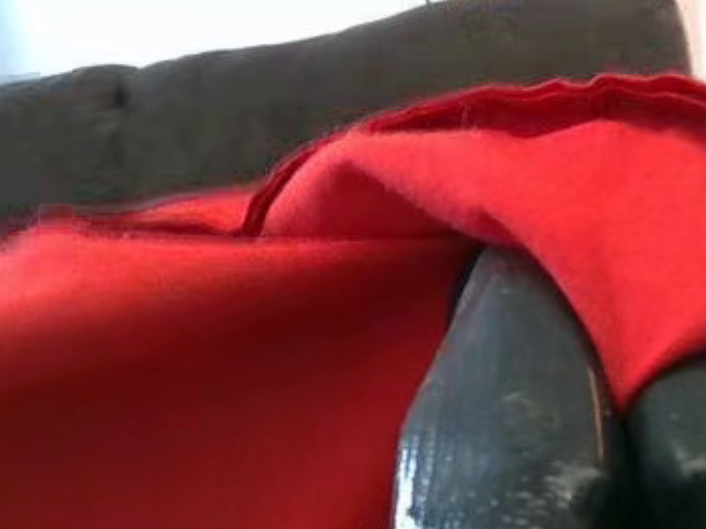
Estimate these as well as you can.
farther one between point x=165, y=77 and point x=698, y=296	Point x=165, y=77
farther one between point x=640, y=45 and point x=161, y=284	Point x=640, y=45
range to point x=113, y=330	9cm
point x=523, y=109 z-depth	8cm
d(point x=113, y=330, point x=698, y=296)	6cm
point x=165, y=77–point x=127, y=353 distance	91cm
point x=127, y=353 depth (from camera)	9cm
